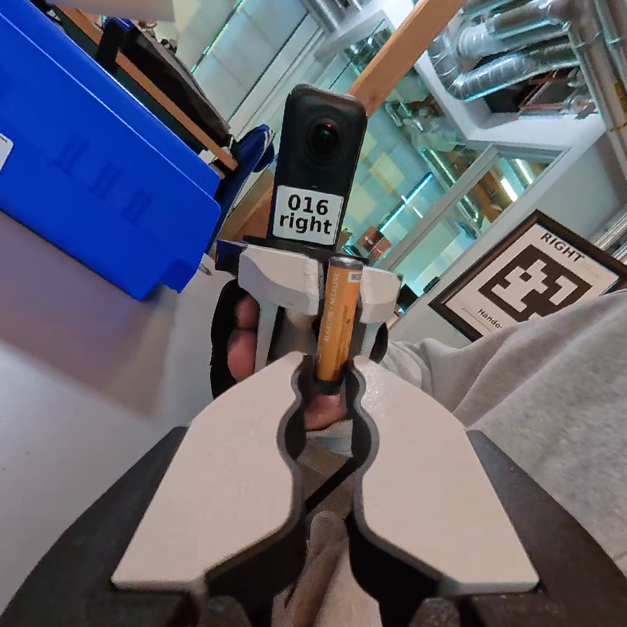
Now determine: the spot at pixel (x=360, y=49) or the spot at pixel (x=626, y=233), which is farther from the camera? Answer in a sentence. For the spot at pixel (x=360, y=49) versus the spot at pixel (x=626, y=233), the deeper object is the spot at pixel (x=360, y=49).
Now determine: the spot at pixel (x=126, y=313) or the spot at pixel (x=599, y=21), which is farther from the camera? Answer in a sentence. For the spot at pixel (x=126, y=313) versus the spot at pixel (x=599, y=21), the deeper object is the spot at pixel (x=599, y=21).
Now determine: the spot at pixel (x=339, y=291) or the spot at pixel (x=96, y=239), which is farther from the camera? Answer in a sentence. For the spot at pixel (x=339, y=291) versus the spot at pixel (x=96, y=239), the deeper object is the spot at pixel (x=96, y=239).
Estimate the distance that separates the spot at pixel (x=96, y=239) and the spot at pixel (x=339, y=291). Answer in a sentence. The 3D distance between the spot at pixel (x=96, y=239) and the spot at pixel (x=339, y=291) comes to 265 mm.
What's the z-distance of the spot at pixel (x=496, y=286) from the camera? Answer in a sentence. From the lens, the spot at pixel (x=496, y=286) is about 858 mm away.
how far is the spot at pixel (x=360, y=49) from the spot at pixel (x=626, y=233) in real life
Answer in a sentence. The spot at pixel (x=626, y=233) and the spot at pixel (x=360, y=49) are 3957 mm apart.
